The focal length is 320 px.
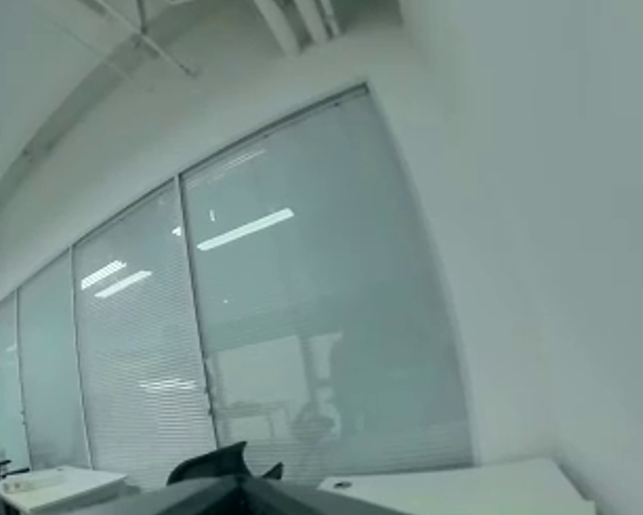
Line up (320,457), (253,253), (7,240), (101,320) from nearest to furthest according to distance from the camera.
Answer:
(320,457)
(253,253)
(101,320)
(7,240)

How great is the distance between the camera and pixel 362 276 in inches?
49.23

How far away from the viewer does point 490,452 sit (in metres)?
0.933

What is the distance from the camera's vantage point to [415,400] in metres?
1.072

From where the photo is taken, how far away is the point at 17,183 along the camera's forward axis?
100.14 inches

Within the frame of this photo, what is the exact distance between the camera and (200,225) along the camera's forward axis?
1556mm

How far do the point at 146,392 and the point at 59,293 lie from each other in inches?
48.57

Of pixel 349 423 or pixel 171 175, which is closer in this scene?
pixel 349 423

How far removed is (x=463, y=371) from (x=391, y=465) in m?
0.426

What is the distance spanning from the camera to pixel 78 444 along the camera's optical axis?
145.8 centimetres

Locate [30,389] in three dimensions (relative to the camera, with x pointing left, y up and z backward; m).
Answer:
(2.381, -1.031, -1.760)

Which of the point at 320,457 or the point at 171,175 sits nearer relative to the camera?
the point at 320,457

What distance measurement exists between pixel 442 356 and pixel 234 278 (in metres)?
0.925

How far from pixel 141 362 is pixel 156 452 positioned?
506mm

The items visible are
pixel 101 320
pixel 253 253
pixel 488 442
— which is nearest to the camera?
pixel 488 442

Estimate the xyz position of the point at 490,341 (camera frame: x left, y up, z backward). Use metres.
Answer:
(-0.586, -0.264, -1.041)

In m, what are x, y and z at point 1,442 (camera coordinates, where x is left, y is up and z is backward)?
(3.158, -1.771, -1.782)

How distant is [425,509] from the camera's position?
0.718 m

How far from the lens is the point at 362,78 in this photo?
147.2cm

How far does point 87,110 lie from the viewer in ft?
7.551

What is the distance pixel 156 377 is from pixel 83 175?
71.08 inches

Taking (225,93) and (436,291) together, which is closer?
(436,291)

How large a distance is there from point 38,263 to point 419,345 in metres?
2.917
